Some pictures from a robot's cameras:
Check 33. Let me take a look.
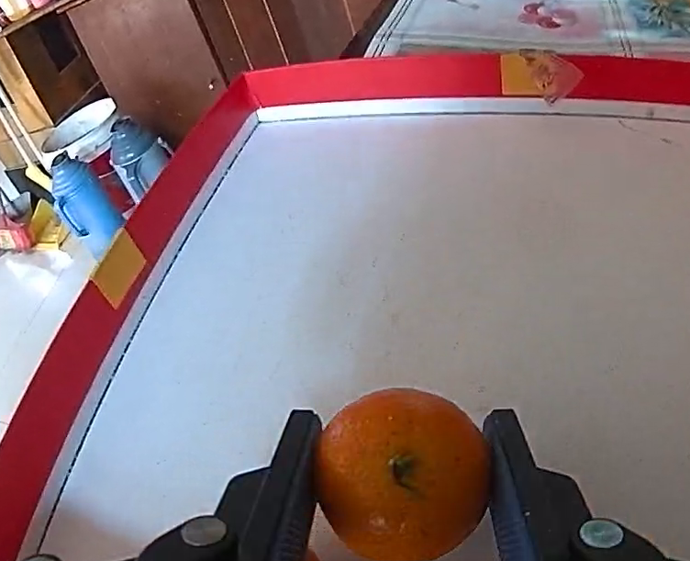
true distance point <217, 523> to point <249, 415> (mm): 76
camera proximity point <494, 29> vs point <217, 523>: point <217, 523>
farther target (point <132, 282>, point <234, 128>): point <234, 128>
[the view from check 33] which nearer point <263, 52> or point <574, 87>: point <574, 87>
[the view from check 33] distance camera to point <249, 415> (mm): 156
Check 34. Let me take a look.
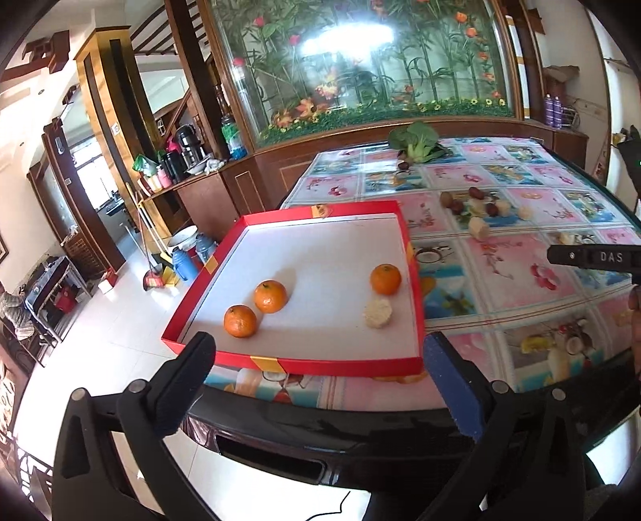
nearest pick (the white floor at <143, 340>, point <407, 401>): point <407, 401>
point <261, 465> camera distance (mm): 146
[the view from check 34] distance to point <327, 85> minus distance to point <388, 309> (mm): 937
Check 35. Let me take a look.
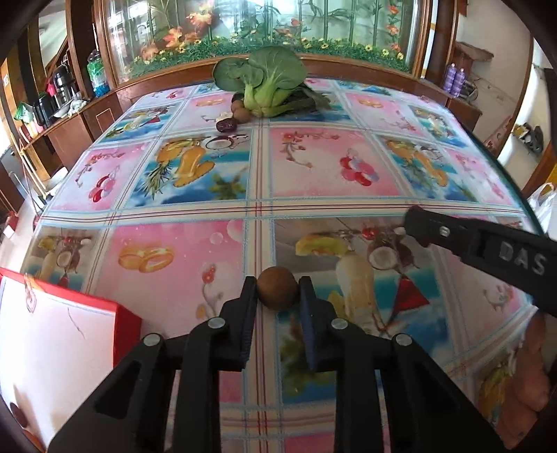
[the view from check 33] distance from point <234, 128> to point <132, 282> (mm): 94
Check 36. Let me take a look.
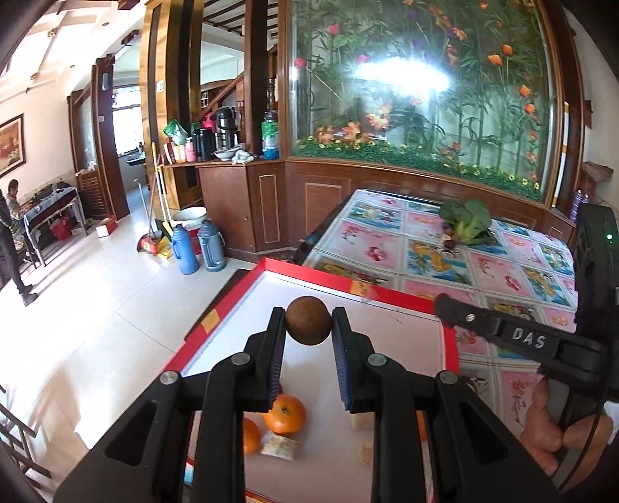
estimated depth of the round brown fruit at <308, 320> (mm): 102
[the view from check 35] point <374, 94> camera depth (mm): 327
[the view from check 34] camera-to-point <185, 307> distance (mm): 256
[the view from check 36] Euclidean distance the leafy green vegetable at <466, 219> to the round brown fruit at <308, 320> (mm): 470
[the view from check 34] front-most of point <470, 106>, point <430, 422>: point <430, 422>
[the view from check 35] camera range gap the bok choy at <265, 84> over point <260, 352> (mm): 118
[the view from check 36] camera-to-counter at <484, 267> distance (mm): 362
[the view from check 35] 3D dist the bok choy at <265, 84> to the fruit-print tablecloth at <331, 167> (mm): 141
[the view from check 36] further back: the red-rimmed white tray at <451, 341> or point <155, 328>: point <155, 328>
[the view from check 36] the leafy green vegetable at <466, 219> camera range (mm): 415
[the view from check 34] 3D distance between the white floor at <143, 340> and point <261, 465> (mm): 1726
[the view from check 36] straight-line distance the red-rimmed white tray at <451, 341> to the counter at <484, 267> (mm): 244
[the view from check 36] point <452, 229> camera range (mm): 450
